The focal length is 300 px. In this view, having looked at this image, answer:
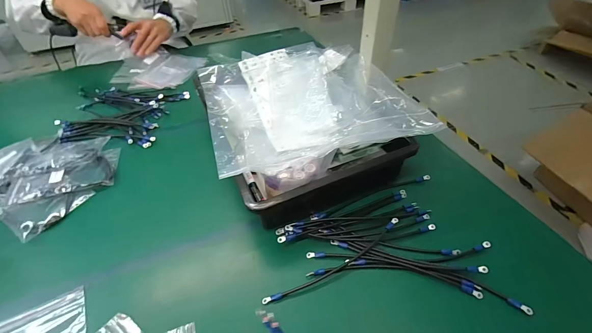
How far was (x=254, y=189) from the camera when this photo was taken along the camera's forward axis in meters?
0.49

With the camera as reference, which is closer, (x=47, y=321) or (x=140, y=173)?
(x=47, y=321)

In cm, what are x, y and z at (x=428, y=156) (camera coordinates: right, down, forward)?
(23.7, -1.8, 52.6)

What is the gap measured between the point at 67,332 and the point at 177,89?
578mm

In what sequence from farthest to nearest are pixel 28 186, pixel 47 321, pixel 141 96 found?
pixel 141 96 → pixel 28 186 → pixel 47 321

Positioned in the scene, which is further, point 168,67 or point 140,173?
point 168,67

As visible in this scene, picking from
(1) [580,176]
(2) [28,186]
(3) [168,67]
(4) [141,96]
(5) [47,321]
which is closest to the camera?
(5) [47,321]

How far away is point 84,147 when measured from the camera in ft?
1.99

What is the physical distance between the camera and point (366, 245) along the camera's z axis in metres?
0.43

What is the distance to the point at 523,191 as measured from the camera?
58.84 inches

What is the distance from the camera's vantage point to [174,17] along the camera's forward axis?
3.068 feet

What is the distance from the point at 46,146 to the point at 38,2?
51.0 centimetres

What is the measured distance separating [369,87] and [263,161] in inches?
9.88

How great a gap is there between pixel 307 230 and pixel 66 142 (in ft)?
1.81

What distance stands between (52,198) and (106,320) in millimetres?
267

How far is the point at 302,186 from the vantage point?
1.406 feet

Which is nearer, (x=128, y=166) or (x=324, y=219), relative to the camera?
(x=324, y=219)

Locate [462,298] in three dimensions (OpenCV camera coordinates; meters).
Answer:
(0.210, 0.166, 0.372)

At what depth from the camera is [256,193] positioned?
0.48 m

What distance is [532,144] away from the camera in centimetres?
171.3

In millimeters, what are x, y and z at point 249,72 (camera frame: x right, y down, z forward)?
(-103, -211, 661)

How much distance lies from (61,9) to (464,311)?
1.12m

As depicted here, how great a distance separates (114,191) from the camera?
540 millimetres
